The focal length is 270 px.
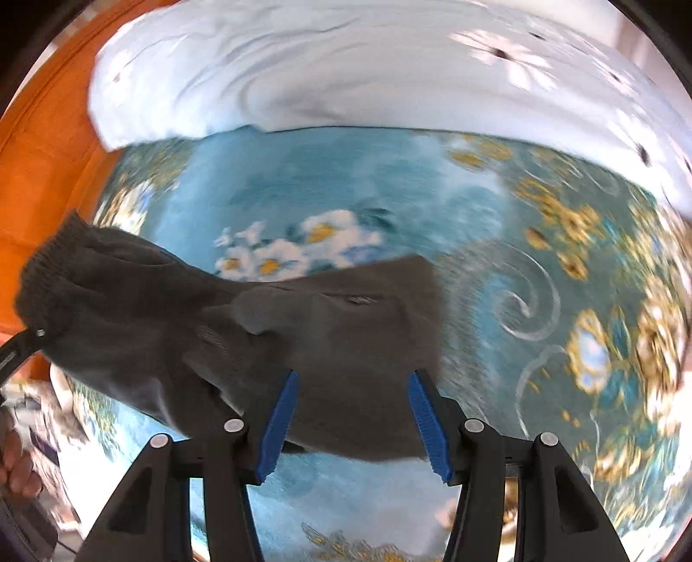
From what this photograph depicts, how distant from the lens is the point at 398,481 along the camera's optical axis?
0.230 m

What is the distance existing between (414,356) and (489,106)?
34.0 cm

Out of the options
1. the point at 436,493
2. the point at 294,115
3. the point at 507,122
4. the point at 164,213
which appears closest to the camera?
the point at 436,493

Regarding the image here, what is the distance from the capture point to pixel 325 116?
322 mm

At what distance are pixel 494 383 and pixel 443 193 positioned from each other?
0.219 meters

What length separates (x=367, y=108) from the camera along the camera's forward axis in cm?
30.0

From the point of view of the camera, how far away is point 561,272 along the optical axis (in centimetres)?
23.5

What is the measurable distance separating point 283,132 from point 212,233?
19.6 centimetres

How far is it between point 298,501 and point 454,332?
0.853ft

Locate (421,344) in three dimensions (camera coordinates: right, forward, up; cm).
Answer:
(6.9, 24.9, -4.2)

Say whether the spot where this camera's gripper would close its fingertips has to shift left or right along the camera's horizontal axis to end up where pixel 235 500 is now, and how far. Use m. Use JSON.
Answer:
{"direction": "left", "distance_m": 0.030}

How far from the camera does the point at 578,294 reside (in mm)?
225

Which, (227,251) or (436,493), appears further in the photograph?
(227,251)

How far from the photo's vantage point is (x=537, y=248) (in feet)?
0.811

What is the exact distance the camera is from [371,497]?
0.230 meters

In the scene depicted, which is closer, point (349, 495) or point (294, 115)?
point (349, 495)

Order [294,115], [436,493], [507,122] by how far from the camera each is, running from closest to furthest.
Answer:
1. [436,493]
2. [507,122]
3. [294,115]

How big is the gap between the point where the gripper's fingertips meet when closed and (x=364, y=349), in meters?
0.116

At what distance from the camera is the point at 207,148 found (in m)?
0.394

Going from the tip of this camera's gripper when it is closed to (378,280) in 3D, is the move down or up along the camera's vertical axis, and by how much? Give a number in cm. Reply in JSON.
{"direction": "up", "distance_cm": 5.7}

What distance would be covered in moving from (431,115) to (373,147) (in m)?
0.095

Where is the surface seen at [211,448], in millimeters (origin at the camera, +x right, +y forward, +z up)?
(-43, 65, -45)

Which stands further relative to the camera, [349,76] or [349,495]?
[349,76]

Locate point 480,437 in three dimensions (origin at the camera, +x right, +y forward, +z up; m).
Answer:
(0.042, 0.070, -0.043)

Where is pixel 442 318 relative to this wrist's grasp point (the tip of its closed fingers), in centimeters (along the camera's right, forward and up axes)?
(9.1, 12.7, 1.9)

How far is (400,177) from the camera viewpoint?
0.979 feet

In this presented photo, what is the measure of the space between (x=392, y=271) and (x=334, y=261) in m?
0.066
